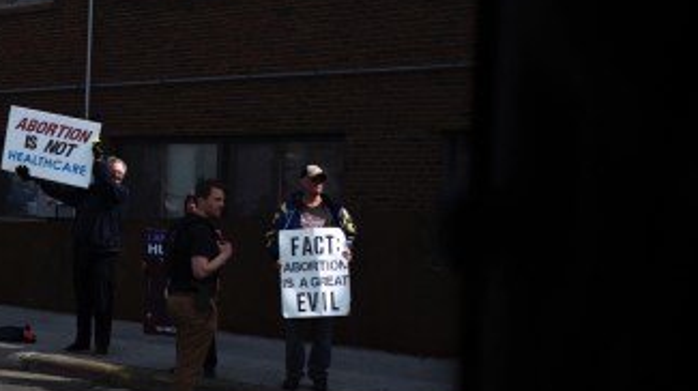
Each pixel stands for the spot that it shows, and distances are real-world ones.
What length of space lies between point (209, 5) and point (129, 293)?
12.3 ft

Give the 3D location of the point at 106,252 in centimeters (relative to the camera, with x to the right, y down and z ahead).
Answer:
(-235, 55, 1118)

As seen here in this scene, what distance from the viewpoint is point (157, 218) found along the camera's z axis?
585 inches

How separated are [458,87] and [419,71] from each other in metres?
0.49

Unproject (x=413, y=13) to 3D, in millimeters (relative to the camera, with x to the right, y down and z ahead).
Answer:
(684, -1937, 12570)

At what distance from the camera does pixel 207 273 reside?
7.88 metres

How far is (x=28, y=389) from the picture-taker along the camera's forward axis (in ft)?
30.4

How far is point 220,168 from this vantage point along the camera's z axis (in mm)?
14178

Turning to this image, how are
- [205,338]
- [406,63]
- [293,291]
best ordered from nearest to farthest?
[205,338] < [293,291] < [406,63]

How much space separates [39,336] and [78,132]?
2.30 meters

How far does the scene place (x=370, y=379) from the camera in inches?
415

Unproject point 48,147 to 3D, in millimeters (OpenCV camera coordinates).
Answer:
(-3304, -533, 12648)

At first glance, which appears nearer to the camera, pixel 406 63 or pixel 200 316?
pixel 200 316

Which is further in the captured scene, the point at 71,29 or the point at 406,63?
the point at 71,29

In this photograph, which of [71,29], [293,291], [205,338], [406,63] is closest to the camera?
[205,338]

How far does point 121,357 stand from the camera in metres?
11.1

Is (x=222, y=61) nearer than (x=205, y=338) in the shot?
No

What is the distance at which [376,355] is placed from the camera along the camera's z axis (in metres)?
12.3

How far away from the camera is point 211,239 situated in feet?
26.3

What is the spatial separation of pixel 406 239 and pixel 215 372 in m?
2.91

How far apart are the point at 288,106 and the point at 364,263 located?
2.11 meters

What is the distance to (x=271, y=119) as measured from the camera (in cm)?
1365

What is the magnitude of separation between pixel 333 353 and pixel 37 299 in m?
5.36
